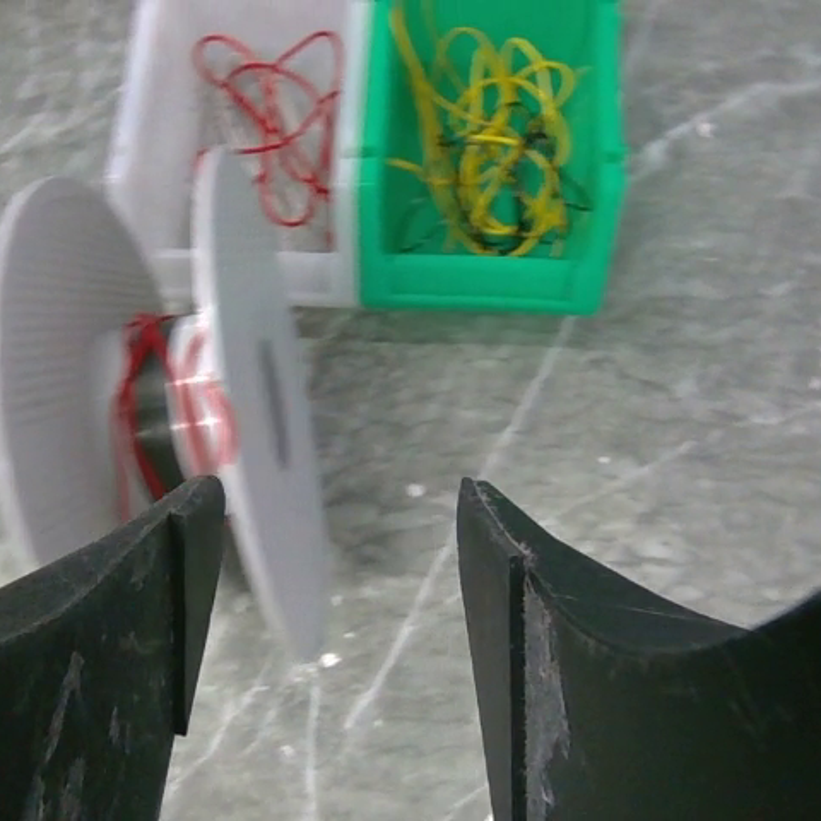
Picture-wise, is the spool @ [48, 401] up or down from the white bin @ [165, 115]?

down

Okay, so there's the spool @ [48, 401]. Is the white bin @ [165, 115] farther from the camera than that, or closer?

farther

Which way does the white bin @ [165, 115] need to move, left or right, to be horizontally centred in the photo?

right

What lateral direction in this image must the spool @ [48, 401] travel to become aligned with the gripper?

right

